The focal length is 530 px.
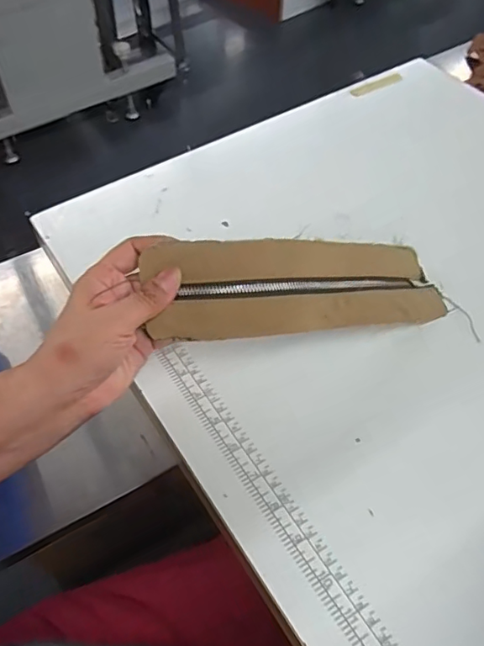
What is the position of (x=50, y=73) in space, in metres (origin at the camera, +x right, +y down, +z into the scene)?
(-0.623, -0.806, 1.720)

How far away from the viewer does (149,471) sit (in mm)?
635

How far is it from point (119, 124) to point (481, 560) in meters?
2.007

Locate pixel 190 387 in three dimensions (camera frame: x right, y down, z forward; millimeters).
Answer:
(-41, 51, 405)

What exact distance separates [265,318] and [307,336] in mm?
69

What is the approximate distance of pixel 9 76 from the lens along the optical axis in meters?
1.661

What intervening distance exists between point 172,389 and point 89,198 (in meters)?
0.243

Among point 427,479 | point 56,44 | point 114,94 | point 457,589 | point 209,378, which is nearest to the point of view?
point 457,589

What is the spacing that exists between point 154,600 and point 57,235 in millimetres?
365

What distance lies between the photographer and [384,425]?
388 millimetres

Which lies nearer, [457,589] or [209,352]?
[457,589]

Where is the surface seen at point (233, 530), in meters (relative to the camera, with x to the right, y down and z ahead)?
(-0.006, 0.139, 0.345)

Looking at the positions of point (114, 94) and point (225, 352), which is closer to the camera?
point (225, 352)

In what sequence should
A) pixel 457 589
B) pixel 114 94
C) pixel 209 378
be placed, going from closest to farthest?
pixel 457 589, pixel 209 378, pixel 114 94

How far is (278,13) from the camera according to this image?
2407mm

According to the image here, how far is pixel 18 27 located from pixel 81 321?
1.617 m

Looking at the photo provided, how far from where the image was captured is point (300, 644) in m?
0.300

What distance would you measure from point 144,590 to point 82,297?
30.9cm

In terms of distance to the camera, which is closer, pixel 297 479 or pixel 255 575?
pixel 255 575

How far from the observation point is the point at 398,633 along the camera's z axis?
0.997 feet

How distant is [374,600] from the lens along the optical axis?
315mm

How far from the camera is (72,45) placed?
169.6 cm

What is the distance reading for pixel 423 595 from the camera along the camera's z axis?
31.7 centimetres
